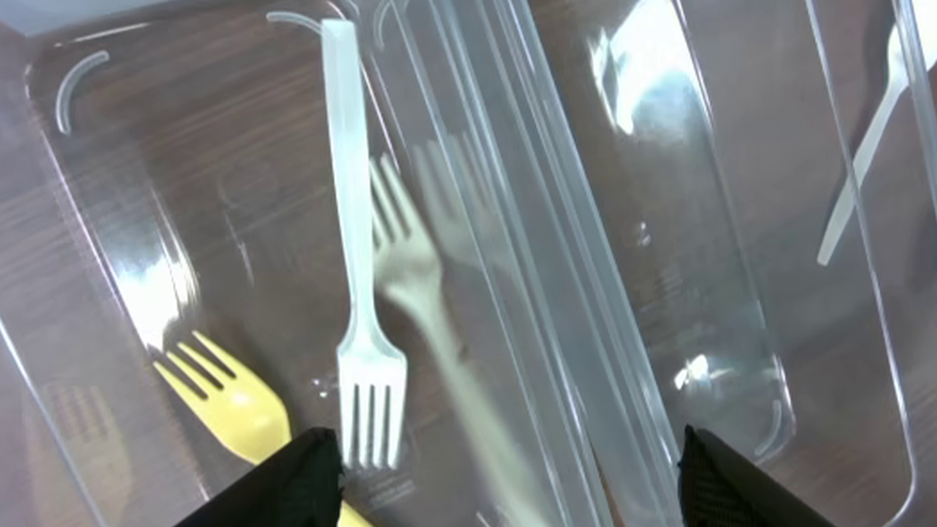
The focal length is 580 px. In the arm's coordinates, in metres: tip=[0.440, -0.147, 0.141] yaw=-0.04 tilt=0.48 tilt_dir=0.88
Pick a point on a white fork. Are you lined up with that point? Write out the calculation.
White fork: at (371, 359)
Spot straight below the gripper: (399, 305)
Offset right in the picture ≈ -0.011 m
Offset up in the picture ≈ -0.022 m
Picture right, in the arm's axes = (cos(yaw), sin(yaw)) = (cos(-0.04), sin(-0.04)) = (0.999, -0.040)
Picture up, in the arm's axes = (-sin(yaw), cos(yaw)) = (0.040, 0.999)
Move = offset right × picture right + offset up × picture up = -0.011 × (0.999, -0.040) + (-0.022) × (0.040, 0.999) = (-0.012, -0.022) m
Goal = tip + move = (0.440, -0.147) + (-0.012, -0.022) = (0.428, -0.169) m
Distance to move = √((-0.012)² + (-0.022)²) = 0.025 m
Lined up (within 0.02 m)? 0.025 ≥ 0.02, so no
